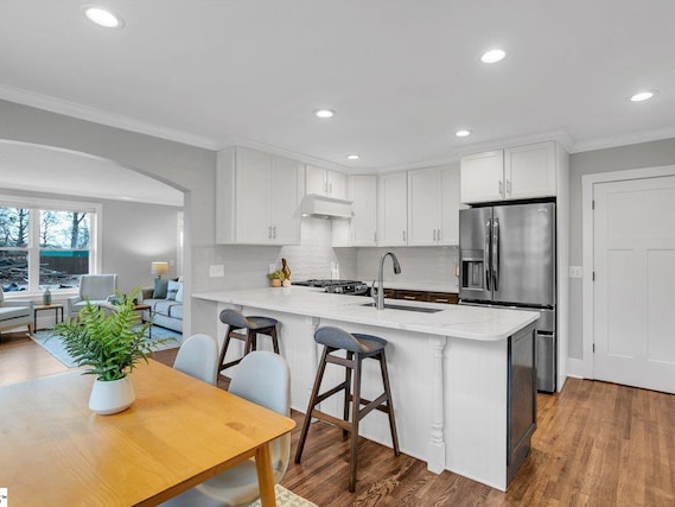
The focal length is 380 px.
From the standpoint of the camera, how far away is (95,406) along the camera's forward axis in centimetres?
133

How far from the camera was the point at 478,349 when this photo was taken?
6.97 feet

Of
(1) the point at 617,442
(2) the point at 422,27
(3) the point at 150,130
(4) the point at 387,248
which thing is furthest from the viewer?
(4) the point at 387,248

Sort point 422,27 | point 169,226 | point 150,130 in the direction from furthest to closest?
1. point 169,226
2. point 150,130
3. point 422,27

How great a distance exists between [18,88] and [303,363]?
2.82 meters

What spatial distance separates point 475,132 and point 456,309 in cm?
180

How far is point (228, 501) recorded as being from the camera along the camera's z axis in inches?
52.7

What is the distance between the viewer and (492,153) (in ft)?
12.8

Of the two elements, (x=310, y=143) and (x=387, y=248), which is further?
(x=387, y=248)

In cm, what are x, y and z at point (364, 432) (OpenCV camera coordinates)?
(19, 126, 265)

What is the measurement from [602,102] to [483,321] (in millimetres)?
2013

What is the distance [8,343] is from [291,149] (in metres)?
5.19

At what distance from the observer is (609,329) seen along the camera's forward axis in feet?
12.5

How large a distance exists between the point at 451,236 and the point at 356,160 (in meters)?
1.48

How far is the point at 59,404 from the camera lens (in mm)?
1430

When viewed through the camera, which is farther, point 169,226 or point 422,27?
point 169,226

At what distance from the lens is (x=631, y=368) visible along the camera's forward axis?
3715 mm

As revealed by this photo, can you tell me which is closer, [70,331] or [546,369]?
[70,331]

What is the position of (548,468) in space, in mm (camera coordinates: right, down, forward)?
(1265, 1288, 2291)

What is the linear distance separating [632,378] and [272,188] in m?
4.08

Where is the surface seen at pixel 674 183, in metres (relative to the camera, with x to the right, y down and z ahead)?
(3.07, -0.64, 3.51)

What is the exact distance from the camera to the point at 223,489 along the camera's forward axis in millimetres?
1389

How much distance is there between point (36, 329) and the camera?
247 inches
